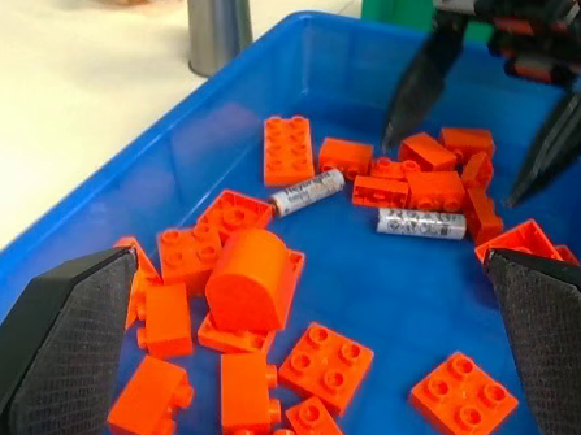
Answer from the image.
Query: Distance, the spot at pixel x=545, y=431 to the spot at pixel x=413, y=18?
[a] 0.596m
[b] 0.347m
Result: b
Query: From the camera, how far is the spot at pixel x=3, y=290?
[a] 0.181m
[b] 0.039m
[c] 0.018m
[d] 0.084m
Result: a
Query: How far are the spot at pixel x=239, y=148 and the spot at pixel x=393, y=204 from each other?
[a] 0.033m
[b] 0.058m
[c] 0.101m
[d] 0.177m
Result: c
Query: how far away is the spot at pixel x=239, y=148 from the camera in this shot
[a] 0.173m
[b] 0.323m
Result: b
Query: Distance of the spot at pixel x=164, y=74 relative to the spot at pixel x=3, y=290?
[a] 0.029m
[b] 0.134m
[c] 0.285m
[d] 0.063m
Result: c
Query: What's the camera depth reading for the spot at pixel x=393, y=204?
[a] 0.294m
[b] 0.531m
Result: a
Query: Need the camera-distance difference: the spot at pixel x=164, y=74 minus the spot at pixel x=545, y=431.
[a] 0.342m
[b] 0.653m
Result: a
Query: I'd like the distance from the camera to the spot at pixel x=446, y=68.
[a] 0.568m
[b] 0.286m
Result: b
